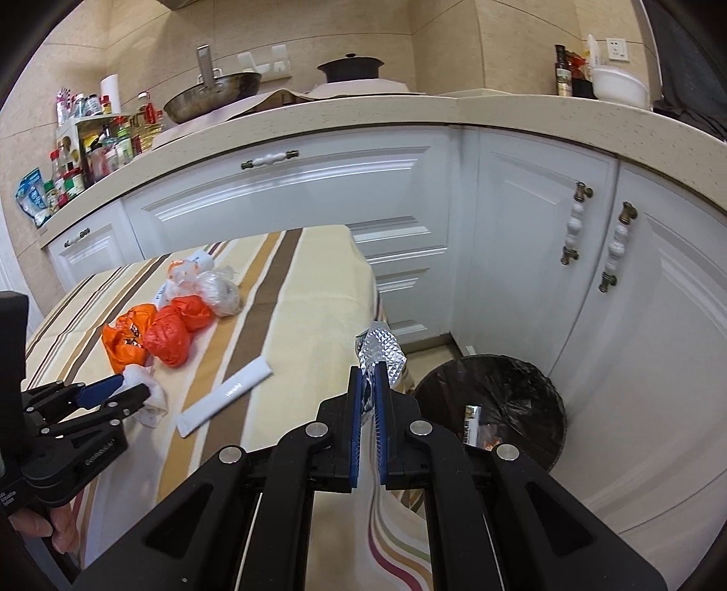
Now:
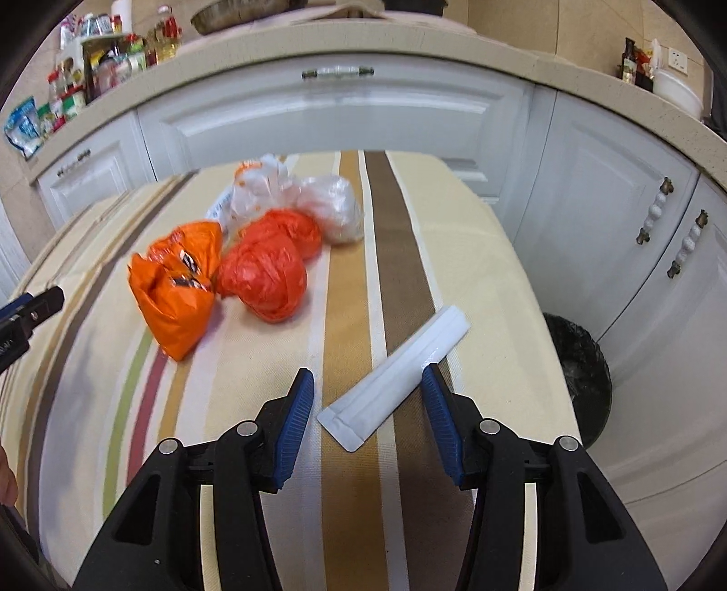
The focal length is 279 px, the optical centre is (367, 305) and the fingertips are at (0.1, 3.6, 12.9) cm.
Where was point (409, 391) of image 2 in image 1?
[219, 408]
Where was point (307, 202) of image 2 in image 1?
[198, 291]
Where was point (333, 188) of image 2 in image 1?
[208, 281]
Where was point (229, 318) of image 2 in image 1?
[155, 364]
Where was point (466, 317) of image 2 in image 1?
[270, 365]
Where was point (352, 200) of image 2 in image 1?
[223, 287]
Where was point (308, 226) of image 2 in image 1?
[199, 306]
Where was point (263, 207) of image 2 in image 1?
[182, 293]
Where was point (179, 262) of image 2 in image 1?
[129, 330]
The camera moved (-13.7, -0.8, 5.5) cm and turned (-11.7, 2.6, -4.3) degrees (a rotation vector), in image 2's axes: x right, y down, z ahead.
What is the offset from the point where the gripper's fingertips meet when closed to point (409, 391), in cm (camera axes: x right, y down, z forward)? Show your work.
Same point in image 1: (219, 408)
Lens distortion: too large to triangulate
Estimated depth ≈ 12.1 cm
Right of the camera ≈ 1.9 cm
Down from the camera ≈ 3.9 cm
Offset = (right, down, depth) − fingertips = (1.9, 3.9, 12.1) − (0.1, 3.6, 12.9) = (1.8, 0.3, -0.8) cm
Is that point where the fingertips would close? yes
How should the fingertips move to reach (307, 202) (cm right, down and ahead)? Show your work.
Same point in image 1: (198, 291)
Lens distortion: too large to triangulate
Estimated depth ≈ 16.8 cm
Right of the camera ≈ -3.8 cm
Down from the camera ≈ -6.6 cm
Offset = (right, down, depth) − fingertips = (-3.8, -6.6, 16.8) − (0.1, 3.6, 12.9) = (-3.9, -10.2, 3.9) cm
Is that point where the fingertips would close? no
